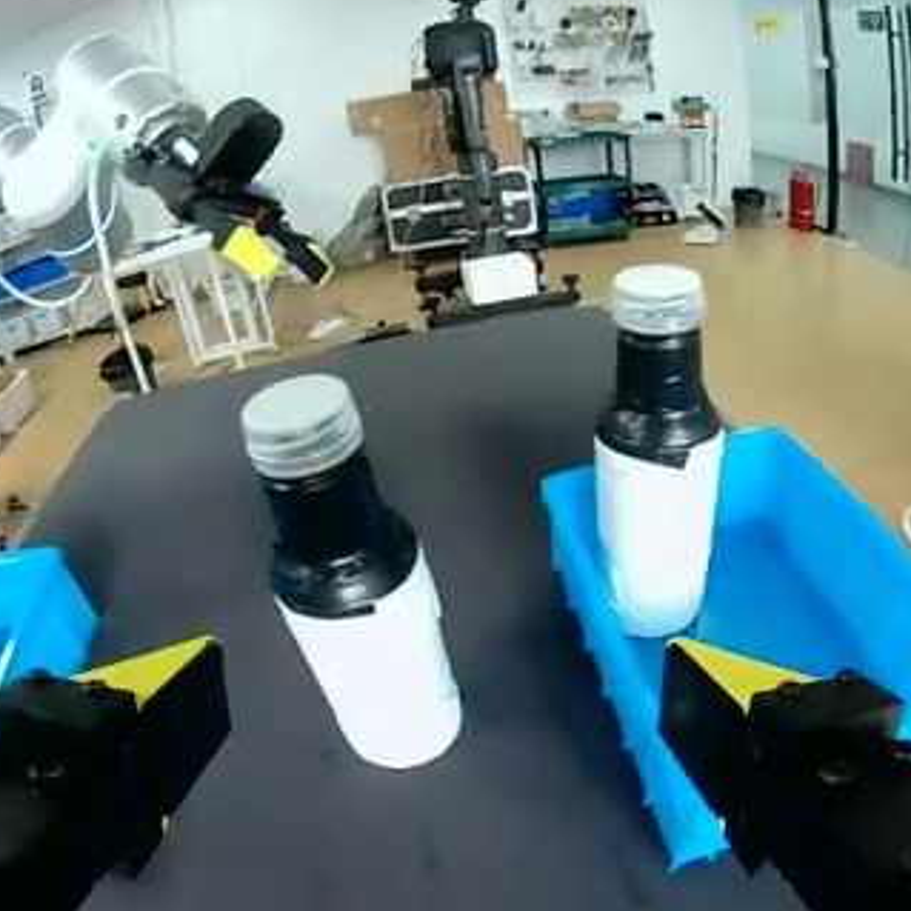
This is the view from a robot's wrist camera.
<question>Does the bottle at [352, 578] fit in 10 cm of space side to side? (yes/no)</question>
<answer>yes</answer>
